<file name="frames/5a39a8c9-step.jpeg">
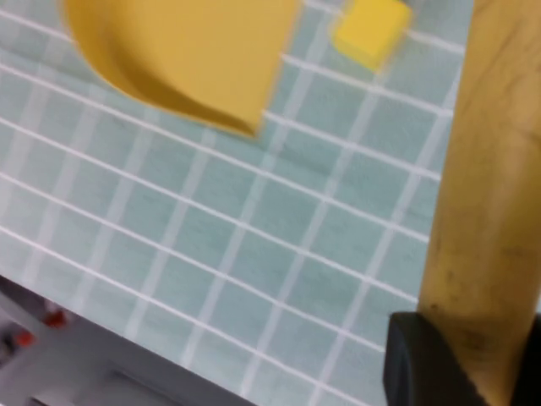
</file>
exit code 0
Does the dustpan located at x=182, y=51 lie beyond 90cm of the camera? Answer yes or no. no
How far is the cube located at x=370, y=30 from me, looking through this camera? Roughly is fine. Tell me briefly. Approximately 31cm.
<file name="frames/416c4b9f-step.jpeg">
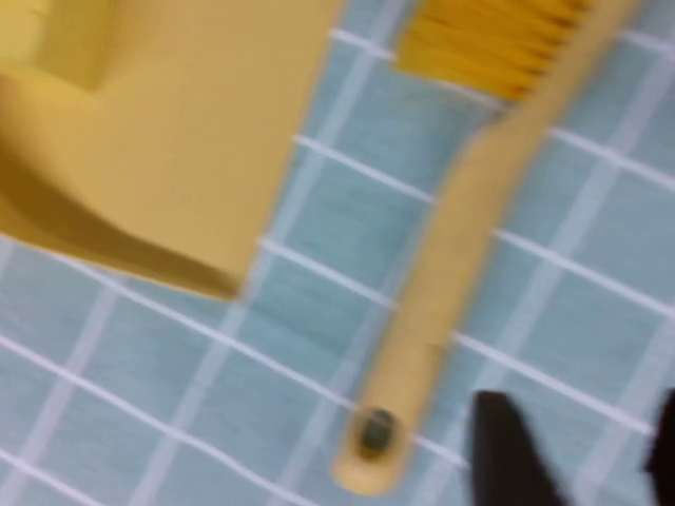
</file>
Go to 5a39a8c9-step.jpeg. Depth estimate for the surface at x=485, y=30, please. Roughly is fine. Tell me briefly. 10cm, roughly.
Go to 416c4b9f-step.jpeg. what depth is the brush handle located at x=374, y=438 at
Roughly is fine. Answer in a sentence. It's 23cm away.
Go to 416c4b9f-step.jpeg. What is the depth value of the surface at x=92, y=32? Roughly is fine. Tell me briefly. Approximately 25cm.
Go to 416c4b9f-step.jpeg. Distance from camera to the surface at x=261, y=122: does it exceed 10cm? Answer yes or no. yes
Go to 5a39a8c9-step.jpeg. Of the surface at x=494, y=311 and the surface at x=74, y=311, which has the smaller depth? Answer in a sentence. The surface at x=494, y=311 is closer.
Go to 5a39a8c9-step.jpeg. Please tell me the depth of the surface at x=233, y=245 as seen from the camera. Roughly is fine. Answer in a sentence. It's roughly 37cm from the lens.
